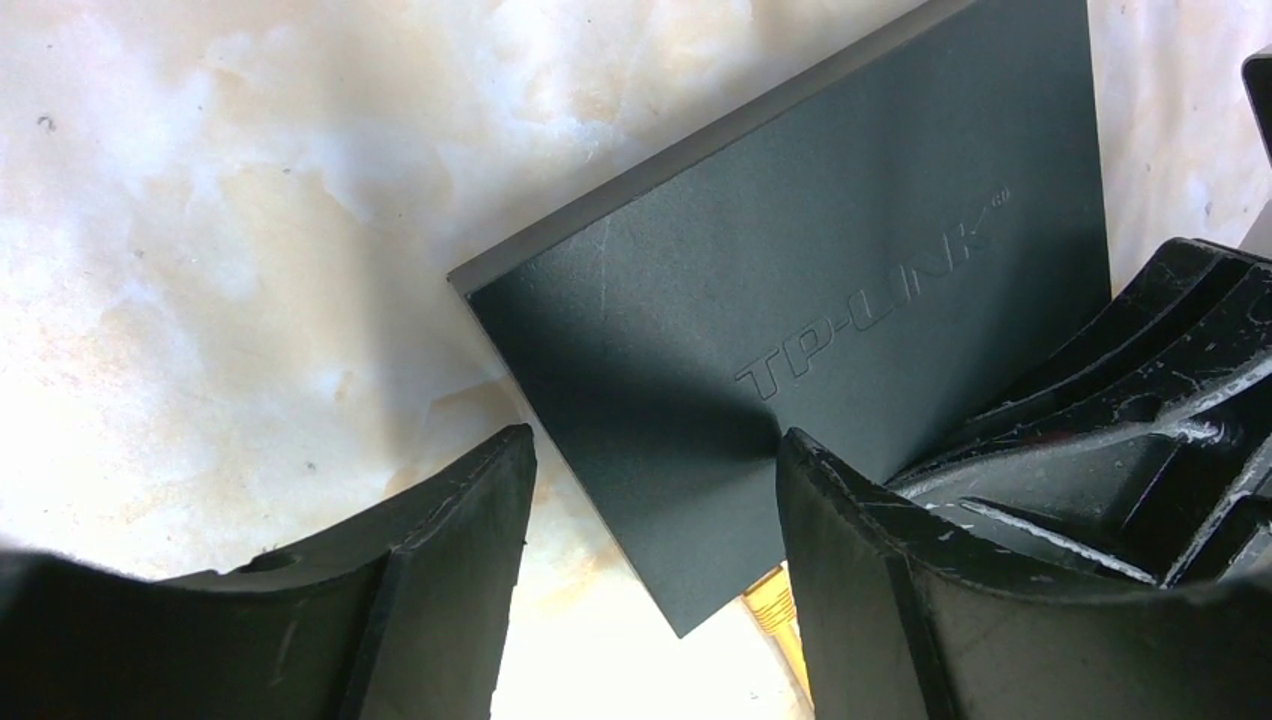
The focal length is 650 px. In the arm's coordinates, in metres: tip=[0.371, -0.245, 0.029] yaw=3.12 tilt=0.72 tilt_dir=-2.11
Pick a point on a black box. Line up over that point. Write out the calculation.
Black box: pixel (819, 276)
Going straight down, the gripper lands at: (646, 444)
Gap right in the picture ~ 0.036 m
Gap up in the picture ~ 0.038 m
Picture right, in the arm's axes = (cos(yaw), sin(yaw)) = (cos(3.12), sin(3.12)) = (-1.000, 0.022)
Picture up, in the arm's axes = (-sin(yaw), cos(yaw)) = (-0.022, -1.000)
Move = gap right * picture right + gap up * picture up = 0.036 * (-1.000, 0.022) + 0.038 * (-0.022, -1.000) = (-0.037, -0.037) m
Goal = tip + move = (0.371, -0.245) + (-0.037, -0.037) = (0.334, -0.282) m
Distance to move = sqrt((-0.037)**2 + (-0.037)**2) = 0.052 m
Lined up to begin with (within 0.02 m)? 0.052 >= 0.02, so no
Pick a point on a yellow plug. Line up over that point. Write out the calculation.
Yellow plug: pixel (770, 600)
Going straight down, the gripper lands at: (646, 444)
Gap right in the picture ~ 0.041 m
Gap up in the picture ~ -0.056 m
Picture right, in the arm's axes = (cos(yaw), sin(yaw)) = (cos(3.12), sin(3.12)) = (-1.000, 0.022)
Picture up, in the arm's axes = (-sin(yaw), cos(yaw)) = (-0.022, -1.000)
Move = gap right * picture right + gap up * picture up = 0.041 * (-1.000, 0.022) + (-0.056) * (-0.022, -1.000) = (-0.040, 0.057) m
Goal = tip + move = (0.371, -0.245) + (-0.040, 0.057) = (0.331, -0.188) m
Distance to move = sqrt((-0.040)**2 + 0.057**2) = 0.070 m
Lined up to begin with (within 0.02 m)? 0.070 >= 0.02, so no
